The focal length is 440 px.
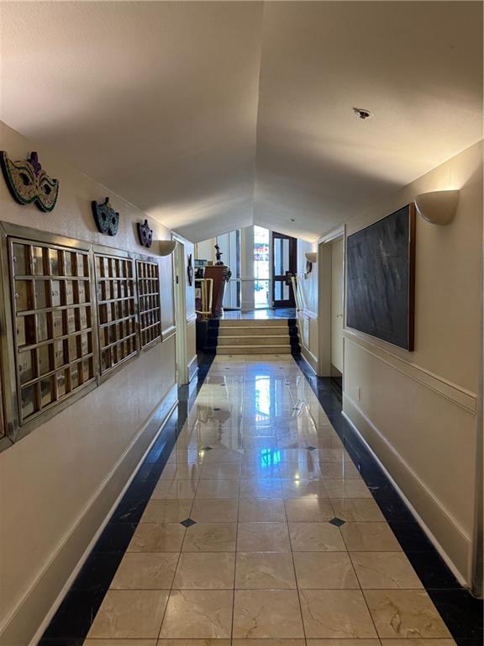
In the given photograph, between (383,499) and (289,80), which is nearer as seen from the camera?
(289,80)

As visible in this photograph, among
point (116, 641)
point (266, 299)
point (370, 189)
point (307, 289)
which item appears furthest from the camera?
point (266, 299)

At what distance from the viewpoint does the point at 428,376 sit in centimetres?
255

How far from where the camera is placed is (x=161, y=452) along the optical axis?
12.7 feet

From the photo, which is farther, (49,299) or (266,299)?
(266,299)

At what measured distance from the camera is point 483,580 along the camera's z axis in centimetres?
198

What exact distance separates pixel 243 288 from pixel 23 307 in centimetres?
1141

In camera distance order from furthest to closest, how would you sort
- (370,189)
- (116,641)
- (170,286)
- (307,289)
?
1. (307,289)
2. (170,286)
3. (370,189)
4. (116,641)

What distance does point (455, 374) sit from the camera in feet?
7.32

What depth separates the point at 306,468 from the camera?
347cm

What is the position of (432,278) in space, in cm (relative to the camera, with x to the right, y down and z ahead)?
(110, -25, 252)

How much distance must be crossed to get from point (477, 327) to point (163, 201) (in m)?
2.90

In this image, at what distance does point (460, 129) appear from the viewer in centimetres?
196

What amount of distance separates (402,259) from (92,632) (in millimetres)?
2674

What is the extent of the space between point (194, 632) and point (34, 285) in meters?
1.63

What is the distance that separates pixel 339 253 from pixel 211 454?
380 cm

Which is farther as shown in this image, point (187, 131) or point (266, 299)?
point (266, 299)

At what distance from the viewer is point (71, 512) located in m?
2.25

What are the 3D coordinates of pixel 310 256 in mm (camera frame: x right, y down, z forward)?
(1138, -1110, 7258)

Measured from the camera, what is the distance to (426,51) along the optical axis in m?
1.47

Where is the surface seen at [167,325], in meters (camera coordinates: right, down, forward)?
(-0.88, 0.03, 5.16)

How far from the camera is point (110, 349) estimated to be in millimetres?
2932

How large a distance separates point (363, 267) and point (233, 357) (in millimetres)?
4975
